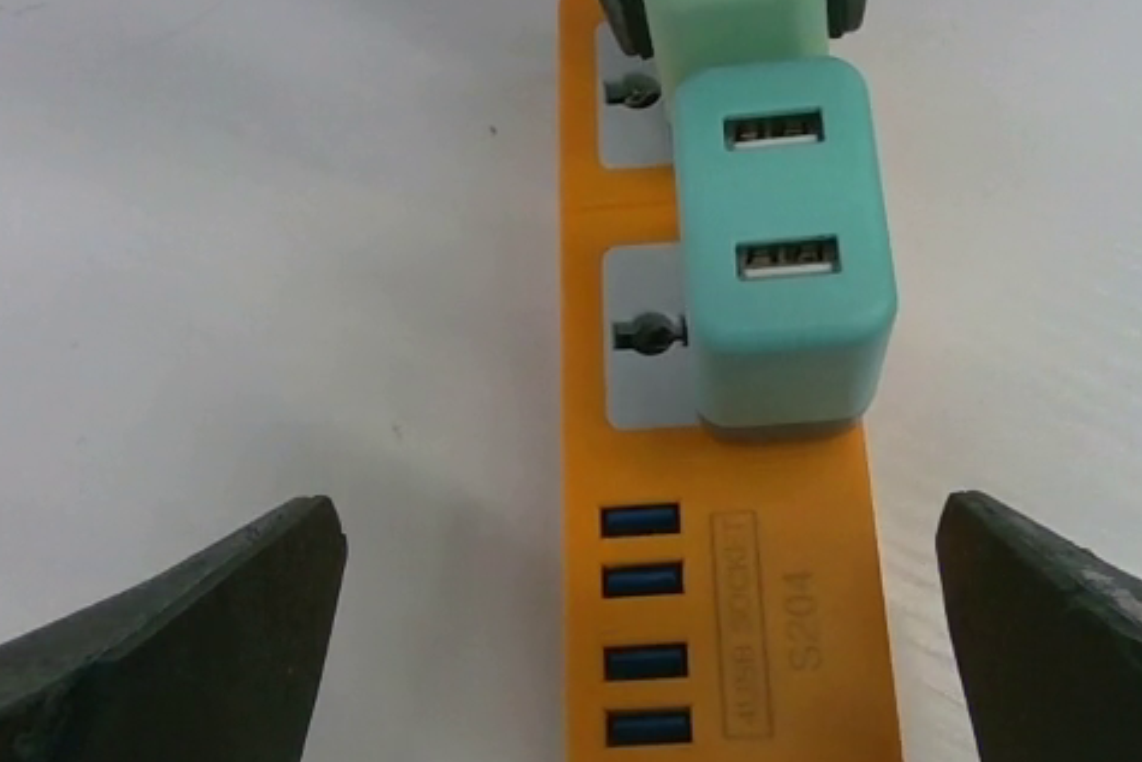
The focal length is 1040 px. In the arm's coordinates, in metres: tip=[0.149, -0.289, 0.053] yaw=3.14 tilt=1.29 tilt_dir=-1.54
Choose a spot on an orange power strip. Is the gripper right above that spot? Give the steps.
Orange power strip: at (732, 710)
Going straight down, the gripper lands at: (650, 539)
Error right in the picture ≈ 0.011 m
Error up in the picture ≈ -0.025 m
Picture right, in the arm's axes = (cos(yaw), sin(yaw)) = (cos(3.14), sin(3.14)) = (-1.000, 0.002)
Picture up, in the arm's axes = (-sin(yaw), cos(yaw)) = (-0.002, -1.000)
Move = error right × picture right + error up × picture up = 0.011 × (-1.000, 0.002) + (-0.025) × (-0.002, -1.000) = (-0.011, 0.025) m
New position = tip + move = (0.149, -0.289) + (-0.011, 0.025) = (0.138, -0.264) m
Length of the move = √((-0.011)² + 0.025²) = 0.027 m
Lined up (within 0.02 m)? 0.027 ≥ 0.02, so no
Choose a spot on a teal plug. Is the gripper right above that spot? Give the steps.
Teal plug: at (775, 143)
Going straight down, the gripper lands at: (650, 539)
Error right in the picture ≈ 0.022 m
Error up in the picture ≈ 0.038 m
Picture right, in the arm's axes = (cos(yaw), sin(yaw)) = (cos(3.14), sin(3.14)) = (-1.000, 0.002)
Picture up, in the arm's axes = (-sin(yaw), cos(yaw)) = (-0.002, -1.000)
Move = error right × picture right + error up × picture up = 0.022 × (-1.000, 0.002) + 0.038 × (-0.002, -1.000) = (-0.022, -0.038) m
New position = tip + move = (0.149, -0.289) + (-0.022, -0.038) = (0.127, -0.327) m
Length of the move = √((-0.022)² + (-0.038)²) = 0.044 m
Lined up (within 0.02 m)? 0.044 ≥ 0.02, so no
